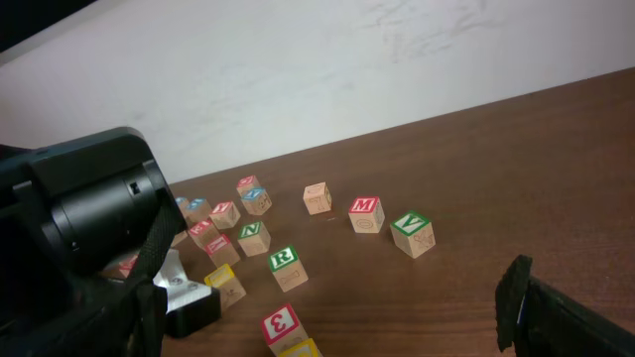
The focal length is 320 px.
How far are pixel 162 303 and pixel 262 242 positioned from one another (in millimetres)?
321

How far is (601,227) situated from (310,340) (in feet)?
0.881

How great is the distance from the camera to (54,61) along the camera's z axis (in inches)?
25.83

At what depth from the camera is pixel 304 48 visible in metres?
0.560

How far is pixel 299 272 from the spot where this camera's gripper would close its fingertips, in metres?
0.256

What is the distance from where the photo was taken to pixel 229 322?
1.099ft

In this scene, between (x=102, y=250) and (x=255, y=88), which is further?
(x=255, y=88)

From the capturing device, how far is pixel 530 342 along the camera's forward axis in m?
0.080

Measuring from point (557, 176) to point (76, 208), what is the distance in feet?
1.401

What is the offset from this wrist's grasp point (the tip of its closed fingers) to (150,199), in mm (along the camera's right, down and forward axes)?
(-88, -23, 77)

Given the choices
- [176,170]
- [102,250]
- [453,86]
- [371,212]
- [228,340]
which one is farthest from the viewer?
[176,170]

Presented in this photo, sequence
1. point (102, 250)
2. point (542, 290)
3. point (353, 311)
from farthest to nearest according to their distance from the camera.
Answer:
point (353, 311)
point (102, 250)
point (542, 290)

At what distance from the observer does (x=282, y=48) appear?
566 millimetres

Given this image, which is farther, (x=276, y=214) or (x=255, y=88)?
(x=255, y=88)

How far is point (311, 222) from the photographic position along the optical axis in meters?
0.438

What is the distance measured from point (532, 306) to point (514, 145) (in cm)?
41.4

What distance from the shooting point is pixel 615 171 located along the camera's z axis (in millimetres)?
326

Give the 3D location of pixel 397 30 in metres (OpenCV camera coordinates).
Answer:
(0.134, -0.240, 0.520)

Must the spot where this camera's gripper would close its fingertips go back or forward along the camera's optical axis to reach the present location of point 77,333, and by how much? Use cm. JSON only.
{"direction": "back", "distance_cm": 3.4}

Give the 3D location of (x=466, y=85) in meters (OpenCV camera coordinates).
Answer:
(0.259, -0.157, 0.547)

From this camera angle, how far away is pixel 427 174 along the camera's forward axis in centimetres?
43.9

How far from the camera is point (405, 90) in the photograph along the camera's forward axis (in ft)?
1.865

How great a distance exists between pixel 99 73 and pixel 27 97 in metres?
0.215

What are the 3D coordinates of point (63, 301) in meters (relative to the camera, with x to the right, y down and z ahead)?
(-0.125, 0.062, 0.159)

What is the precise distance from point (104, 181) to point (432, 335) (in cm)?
24.8

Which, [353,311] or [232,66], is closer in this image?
[353,311]

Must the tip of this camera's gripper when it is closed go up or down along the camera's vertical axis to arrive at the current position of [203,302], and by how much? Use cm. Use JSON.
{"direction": "down", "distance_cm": 6.1}
